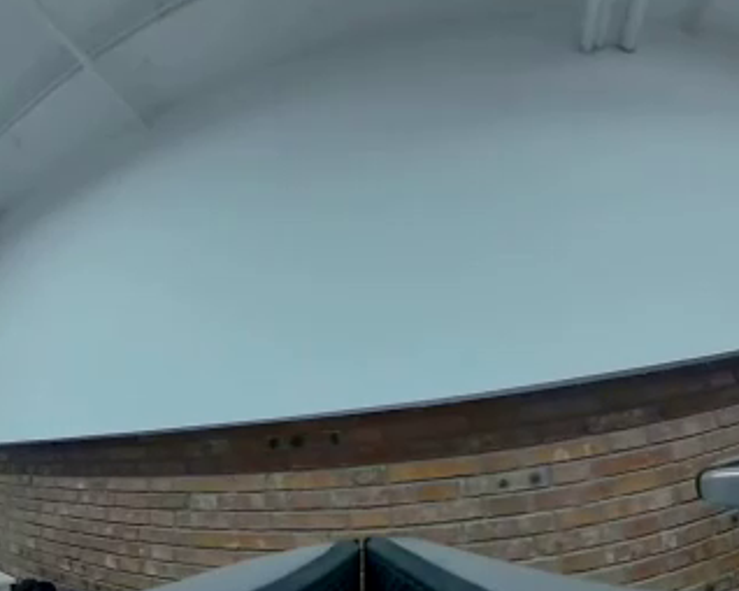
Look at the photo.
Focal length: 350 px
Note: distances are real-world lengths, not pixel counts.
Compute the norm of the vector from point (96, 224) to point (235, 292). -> 1028 mm.
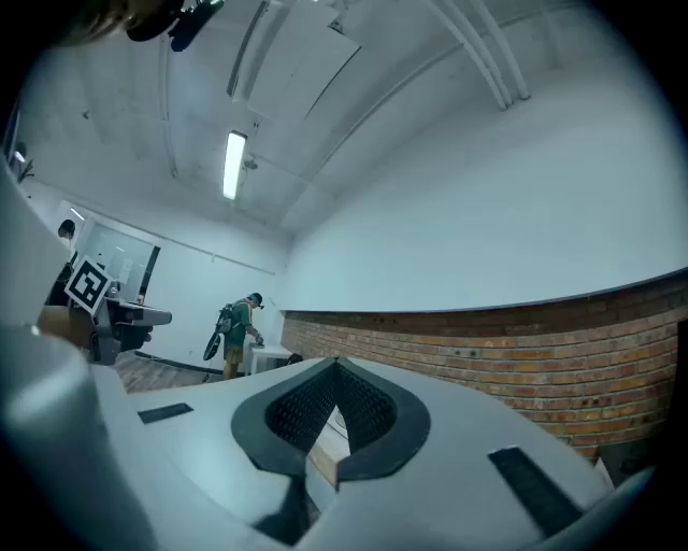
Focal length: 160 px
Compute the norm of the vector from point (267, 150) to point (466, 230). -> 2494 mm.
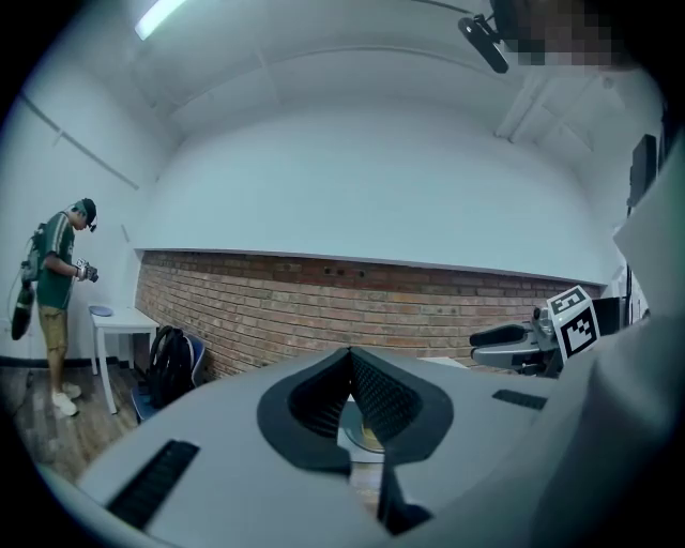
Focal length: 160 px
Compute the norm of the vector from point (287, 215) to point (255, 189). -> 353 mm.
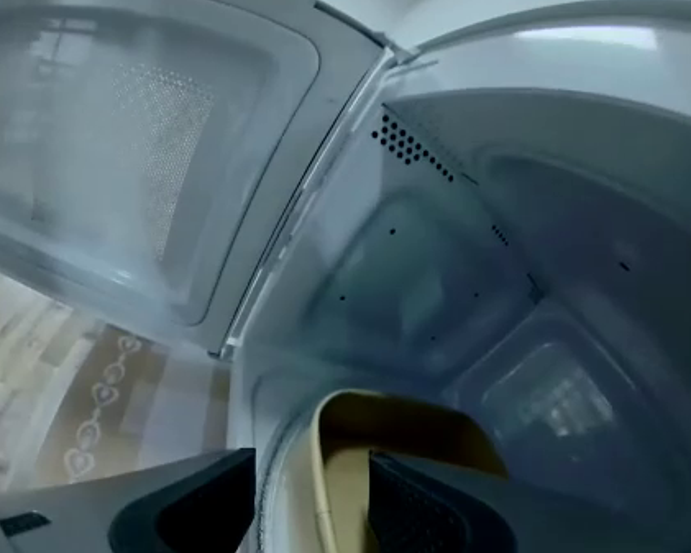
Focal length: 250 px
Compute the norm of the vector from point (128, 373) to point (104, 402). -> 32 mm.
